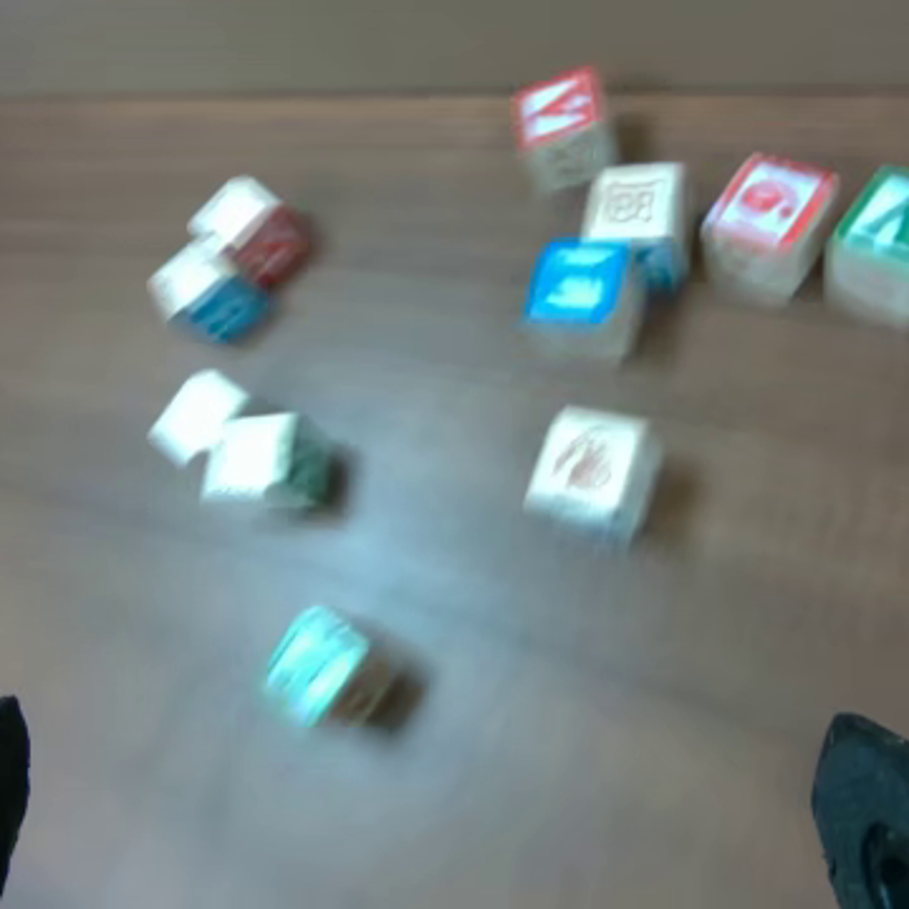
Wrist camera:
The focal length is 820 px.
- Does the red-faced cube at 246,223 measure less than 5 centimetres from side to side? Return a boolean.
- True
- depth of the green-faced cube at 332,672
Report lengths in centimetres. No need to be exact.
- 27 centimetres from the camera.
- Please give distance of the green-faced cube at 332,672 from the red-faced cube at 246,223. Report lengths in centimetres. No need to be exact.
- ~21 centimetres
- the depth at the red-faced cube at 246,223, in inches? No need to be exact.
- Depth: 14 inches.
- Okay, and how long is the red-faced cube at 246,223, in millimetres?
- close to 49 millimetres
